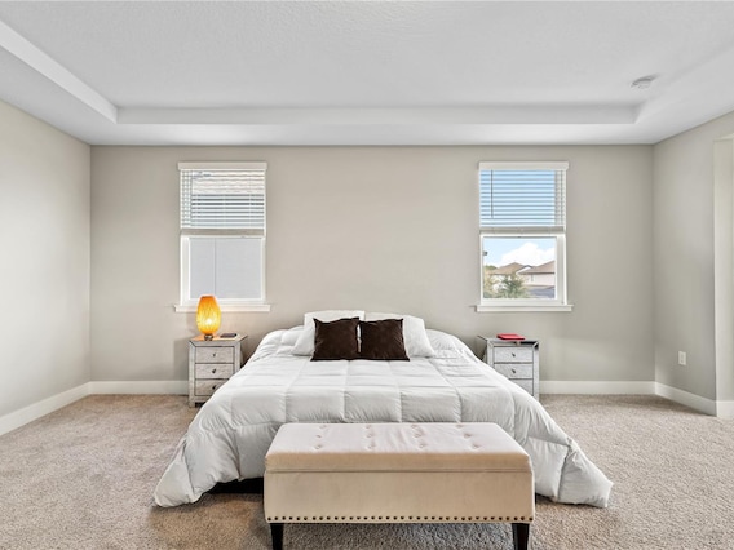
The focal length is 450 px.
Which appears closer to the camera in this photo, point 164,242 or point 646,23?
point 646,23

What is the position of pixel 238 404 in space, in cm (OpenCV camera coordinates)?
(-74, 75, 260)

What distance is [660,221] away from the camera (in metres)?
4.55

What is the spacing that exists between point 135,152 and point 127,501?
3.51 m

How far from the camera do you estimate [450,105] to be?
392 cm

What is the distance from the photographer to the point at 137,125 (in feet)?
13.3

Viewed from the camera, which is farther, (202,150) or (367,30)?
(202,150)

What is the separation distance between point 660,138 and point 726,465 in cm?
308

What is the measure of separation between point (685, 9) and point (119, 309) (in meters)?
5.20

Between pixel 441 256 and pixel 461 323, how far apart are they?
0.73 m

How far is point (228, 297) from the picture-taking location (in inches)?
186

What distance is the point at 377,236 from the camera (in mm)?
4671

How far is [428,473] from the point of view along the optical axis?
1.96 metres

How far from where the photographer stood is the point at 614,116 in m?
4.02

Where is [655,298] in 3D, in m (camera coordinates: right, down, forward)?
(2.98, 0.25, 4.62)

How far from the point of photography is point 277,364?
11.3 ft

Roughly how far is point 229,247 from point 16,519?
9.51 feet

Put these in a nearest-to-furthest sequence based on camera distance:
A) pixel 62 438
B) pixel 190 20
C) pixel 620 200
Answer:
pixel 190 20
pixel 62 438
pixel 620 200

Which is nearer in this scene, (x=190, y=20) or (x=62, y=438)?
(x=190, y=20)

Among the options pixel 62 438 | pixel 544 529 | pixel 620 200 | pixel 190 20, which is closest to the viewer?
pixel 544 529

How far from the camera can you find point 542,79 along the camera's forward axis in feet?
11.3

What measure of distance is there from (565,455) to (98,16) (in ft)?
11.8

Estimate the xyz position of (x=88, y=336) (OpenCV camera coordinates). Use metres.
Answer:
(-2.87, 0.63, 4.67)
